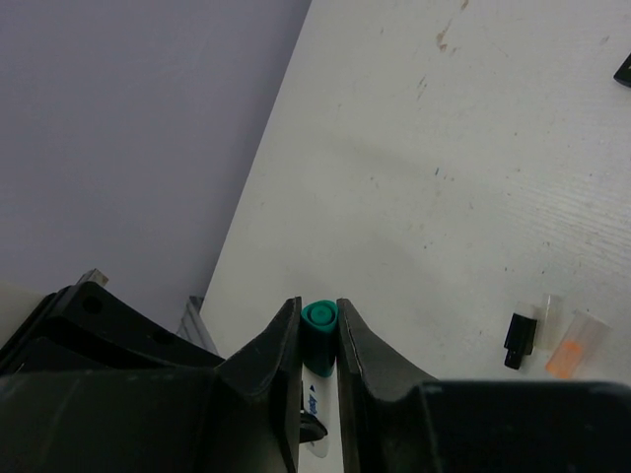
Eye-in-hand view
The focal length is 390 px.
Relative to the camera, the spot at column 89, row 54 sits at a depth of forty-nine centimetres.
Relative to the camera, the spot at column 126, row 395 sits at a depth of three centimetres.
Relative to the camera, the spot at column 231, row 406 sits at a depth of four centimetres.
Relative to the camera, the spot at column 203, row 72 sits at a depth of fifty-seven centimetres.
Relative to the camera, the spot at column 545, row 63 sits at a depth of twenty-seven centimetres.
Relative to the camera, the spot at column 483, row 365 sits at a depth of twenty-six centimetres.
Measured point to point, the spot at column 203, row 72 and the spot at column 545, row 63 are forty-seven centimetres apart.
